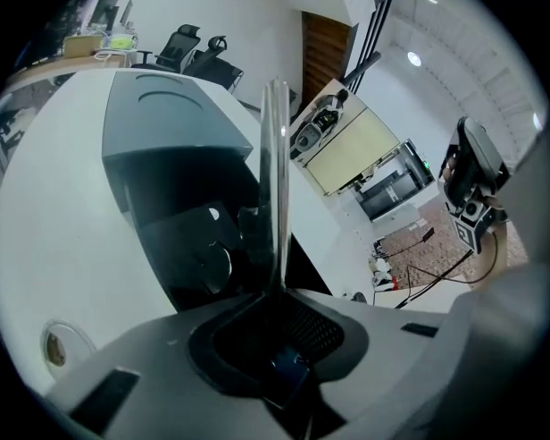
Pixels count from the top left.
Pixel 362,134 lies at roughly 239.4 centimeters from the camera.
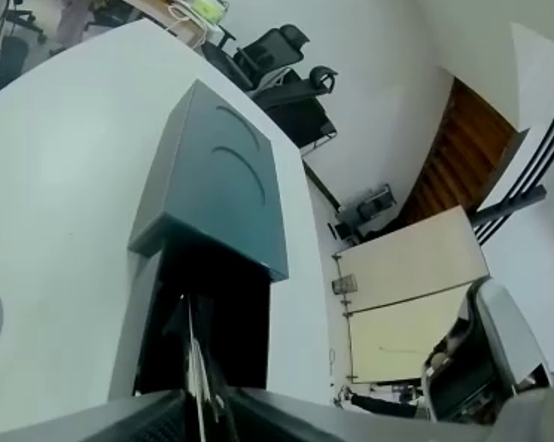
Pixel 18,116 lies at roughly 11.9 centimeters from the camera.
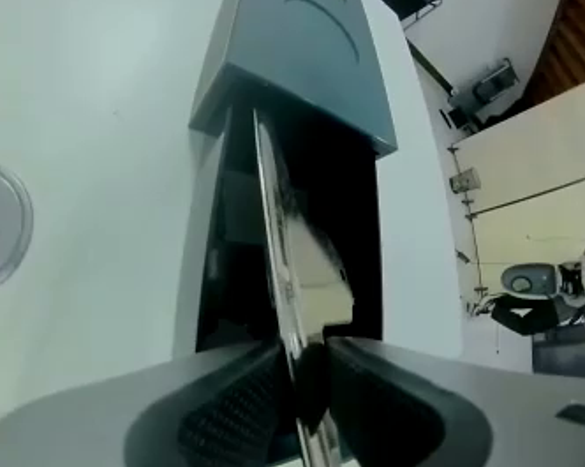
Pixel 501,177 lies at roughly 272.1 centimeters from the camera.
